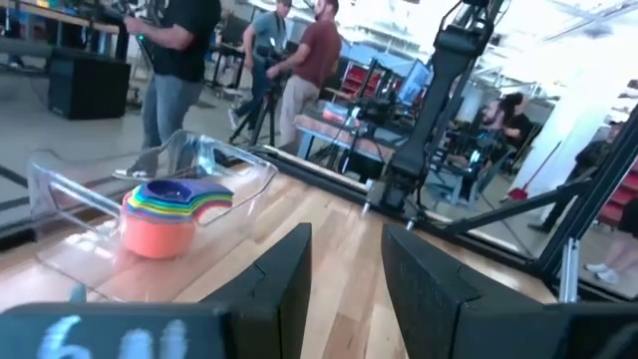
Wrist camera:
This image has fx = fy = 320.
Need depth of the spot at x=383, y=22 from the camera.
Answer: ~4.22 meters
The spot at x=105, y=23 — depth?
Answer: ~2.78 meters
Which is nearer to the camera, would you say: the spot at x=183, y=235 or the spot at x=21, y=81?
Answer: the spot at x=183, y=235
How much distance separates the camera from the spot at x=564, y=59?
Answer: ~4.16 meters
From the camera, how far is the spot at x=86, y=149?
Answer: ~2.45 meters
